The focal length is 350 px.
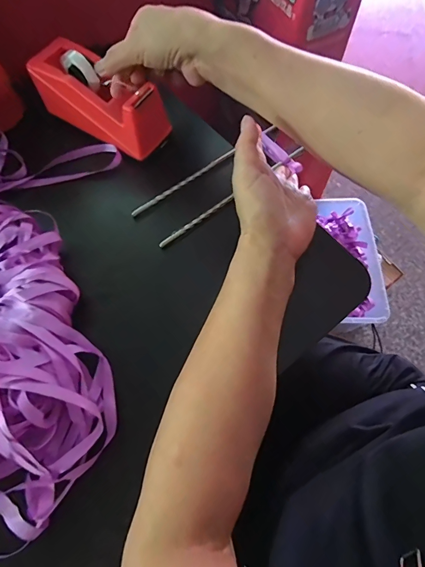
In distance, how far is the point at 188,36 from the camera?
0.970ft

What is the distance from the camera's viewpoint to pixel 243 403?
0.819 feet

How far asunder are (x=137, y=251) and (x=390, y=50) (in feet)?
6.135

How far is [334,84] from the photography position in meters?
0.284

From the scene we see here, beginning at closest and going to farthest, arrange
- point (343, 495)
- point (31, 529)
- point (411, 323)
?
point (31, 529) → point (343, 495) → point (411, 323)

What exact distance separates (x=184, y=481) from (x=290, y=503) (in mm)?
188

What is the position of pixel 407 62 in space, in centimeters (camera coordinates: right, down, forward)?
(95.5, -108.1, 173.0)

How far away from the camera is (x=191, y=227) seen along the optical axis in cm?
36.5

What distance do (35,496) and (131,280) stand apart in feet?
1.157

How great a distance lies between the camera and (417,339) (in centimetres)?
111.1

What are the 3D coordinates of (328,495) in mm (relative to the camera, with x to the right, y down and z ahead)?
(100, 182, 305)

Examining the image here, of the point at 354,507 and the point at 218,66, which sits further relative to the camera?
the point at 218,66

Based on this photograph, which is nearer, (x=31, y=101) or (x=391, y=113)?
(x=391, y=113)

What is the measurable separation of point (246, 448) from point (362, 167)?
246 millimetres

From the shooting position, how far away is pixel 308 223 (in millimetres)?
314

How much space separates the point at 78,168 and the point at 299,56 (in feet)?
0.916

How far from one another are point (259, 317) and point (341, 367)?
25.8 centimetres

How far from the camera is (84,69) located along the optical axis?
0.371 m

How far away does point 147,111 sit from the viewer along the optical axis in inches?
14.81

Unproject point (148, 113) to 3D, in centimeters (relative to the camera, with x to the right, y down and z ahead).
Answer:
(-6.8, -18.2, 37.9)

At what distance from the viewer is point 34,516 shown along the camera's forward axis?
0.851ft

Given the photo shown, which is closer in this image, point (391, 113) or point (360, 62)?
point (391, 113)

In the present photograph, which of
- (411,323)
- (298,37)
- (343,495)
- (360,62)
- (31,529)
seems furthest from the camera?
(360,62)
